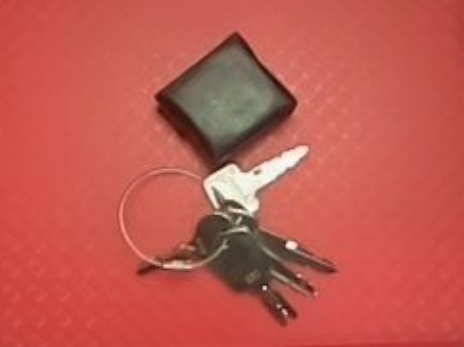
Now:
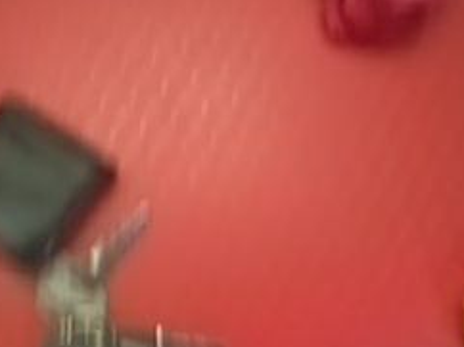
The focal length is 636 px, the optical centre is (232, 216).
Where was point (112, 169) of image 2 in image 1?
[289, 112]
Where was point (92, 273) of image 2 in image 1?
[251, 186]
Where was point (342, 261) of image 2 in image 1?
[439, 230]
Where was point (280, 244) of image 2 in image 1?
[397, 203]
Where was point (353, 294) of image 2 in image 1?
[442, 257]
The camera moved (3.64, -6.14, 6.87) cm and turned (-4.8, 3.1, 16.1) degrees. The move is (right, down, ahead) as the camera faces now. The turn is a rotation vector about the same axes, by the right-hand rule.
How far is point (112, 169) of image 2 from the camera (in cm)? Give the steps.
In image 1: (289, 112)
Lens distortion: small
With the camera's turn undone = (289, 112) rotated by (4.8, -3.1, -16.1) degrees = (217, 50)
Parallax in y = 50 − 169 = -119 px
Pixels from centre = 50 − 216 = -166 px
Depth = (focal length × move down − pixels from centre × move ahead) / parallax = (636 × (-6.14) − (-166) × 6.87) / (-119) = (-3905.04 − (-1140.42)) / (-119) = -2764.62 / (-119) = 23.2 cm
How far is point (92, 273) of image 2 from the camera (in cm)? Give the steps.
In image 1: (251, 186)
Lens distortion: small
With the camera's turn undone = (251, 186) rotated by (4.8, -3.1, -16.1) degrees = (200, 134)
Parallax in y = 134 − 273 = -139 px
Pixels from centre = 134 − 216 = -82 px
Depth = (focal length × move down − pixels from centre × move ahead) / parallax = (636 × (-6.14) − (-82) × 6.87) / (-139) = (-3905.04 − (-563.34)) / (-139) = -3341.7 / (-139) = 24.0 cm
